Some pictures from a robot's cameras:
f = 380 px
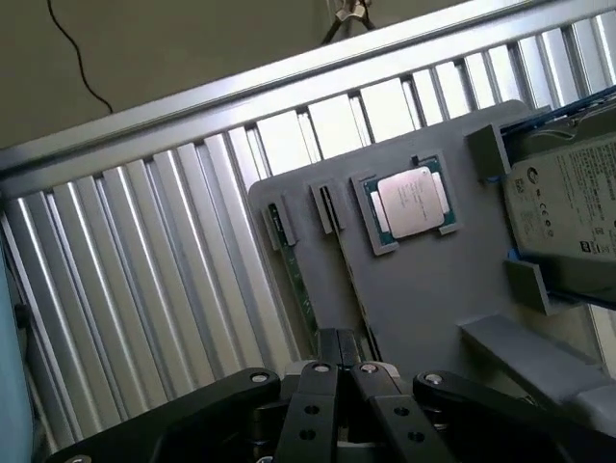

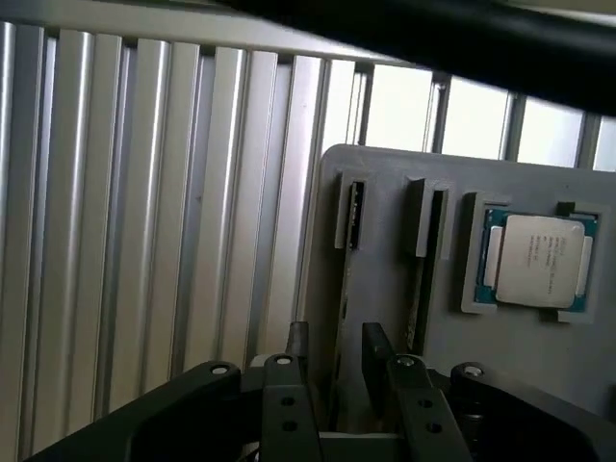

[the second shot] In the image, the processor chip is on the right.
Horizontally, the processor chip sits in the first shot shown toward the right.
